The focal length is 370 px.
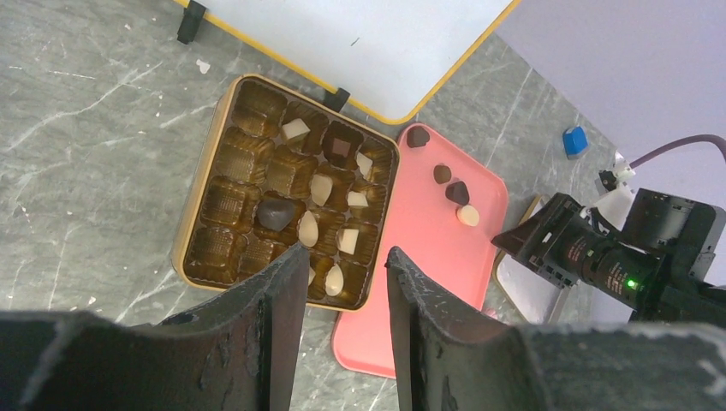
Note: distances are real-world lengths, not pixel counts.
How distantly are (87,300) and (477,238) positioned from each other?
45.7 cm

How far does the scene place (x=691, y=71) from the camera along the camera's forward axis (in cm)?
54.7

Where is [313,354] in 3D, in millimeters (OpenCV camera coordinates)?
(-52, 159, 399)

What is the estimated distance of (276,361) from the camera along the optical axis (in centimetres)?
9.3

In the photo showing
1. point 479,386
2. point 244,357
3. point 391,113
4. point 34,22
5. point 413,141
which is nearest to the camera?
point 479,386

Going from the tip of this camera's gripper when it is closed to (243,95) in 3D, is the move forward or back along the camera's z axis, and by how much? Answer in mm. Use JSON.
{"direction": "forward", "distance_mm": 171}

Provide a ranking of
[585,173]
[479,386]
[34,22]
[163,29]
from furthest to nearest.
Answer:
[585,173] > [163,29] > [34,22] > [479,386]

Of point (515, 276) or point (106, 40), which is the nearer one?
point (106, 40)

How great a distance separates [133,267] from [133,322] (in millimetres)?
46

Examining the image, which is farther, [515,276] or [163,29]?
[515,276]

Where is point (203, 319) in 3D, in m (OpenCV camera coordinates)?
(-0.032, 0.023, 0.075)

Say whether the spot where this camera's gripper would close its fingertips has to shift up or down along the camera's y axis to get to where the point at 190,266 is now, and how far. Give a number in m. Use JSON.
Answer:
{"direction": "down", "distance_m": 0.032}

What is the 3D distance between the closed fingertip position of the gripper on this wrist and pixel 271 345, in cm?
6.4

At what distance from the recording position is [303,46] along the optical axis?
34.8 cm

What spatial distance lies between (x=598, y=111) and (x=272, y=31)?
64.4cm

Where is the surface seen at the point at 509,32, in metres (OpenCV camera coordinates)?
(0.229, -0.270, 0.567)

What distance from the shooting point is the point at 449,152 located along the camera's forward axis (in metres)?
0.509

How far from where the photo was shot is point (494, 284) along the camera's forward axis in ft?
1.850

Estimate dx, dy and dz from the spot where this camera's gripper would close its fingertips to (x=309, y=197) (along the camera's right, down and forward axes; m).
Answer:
(-0.043, -0.027, 0.199)

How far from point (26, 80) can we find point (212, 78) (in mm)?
135

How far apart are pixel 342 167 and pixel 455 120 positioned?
0.228 metres

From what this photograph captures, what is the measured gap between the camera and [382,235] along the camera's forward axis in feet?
1.260

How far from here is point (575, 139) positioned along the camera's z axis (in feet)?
2.166

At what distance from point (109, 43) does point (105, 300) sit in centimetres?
21.2

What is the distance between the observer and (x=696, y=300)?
31.4cm

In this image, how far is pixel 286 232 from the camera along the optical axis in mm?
358

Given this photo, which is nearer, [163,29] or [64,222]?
[64,222]
